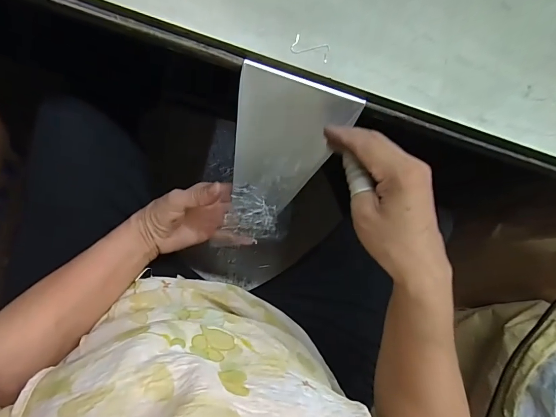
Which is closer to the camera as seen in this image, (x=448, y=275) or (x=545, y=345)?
(x=448, y=275)

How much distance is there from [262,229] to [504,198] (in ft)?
1.45

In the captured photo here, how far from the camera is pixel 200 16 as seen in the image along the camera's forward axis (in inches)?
12.57

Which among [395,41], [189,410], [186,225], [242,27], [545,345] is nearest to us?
[189,410]

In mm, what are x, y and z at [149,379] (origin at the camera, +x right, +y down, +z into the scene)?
(-80, 106, 225)

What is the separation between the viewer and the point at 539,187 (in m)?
0.59

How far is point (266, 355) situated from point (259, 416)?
7.2 cm

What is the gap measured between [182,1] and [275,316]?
1.081 ft

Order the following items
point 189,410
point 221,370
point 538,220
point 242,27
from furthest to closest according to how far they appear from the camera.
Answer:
point 538,220 > point 242,27 > point 221,370 > point 189,410

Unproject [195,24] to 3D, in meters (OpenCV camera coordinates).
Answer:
(-0.072, -0.160, 0.319)

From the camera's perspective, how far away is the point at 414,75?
0.36m

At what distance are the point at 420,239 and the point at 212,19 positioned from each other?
9.87 inches

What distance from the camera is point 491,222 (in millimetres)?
697

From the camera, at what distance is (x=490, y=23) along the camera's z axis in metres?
0.38

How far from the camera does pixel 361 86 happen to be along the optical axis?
13.65 inches

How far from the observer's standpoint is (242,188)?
0.42m

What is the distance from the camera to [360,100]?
35.8cm

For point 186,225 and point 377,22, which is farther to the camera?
point 186,225

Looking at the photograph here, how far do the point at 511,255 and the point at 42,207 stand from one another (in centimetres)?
76.1

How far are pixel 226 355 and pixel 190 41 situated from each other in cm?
27.1

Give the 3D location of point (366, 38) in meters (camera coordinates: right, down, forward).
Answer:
(0.081, -0.159, 0.354)

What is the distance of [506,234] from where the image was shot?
69.1 cm

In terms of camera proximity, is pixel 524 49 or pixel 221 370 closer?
pixel 221 370
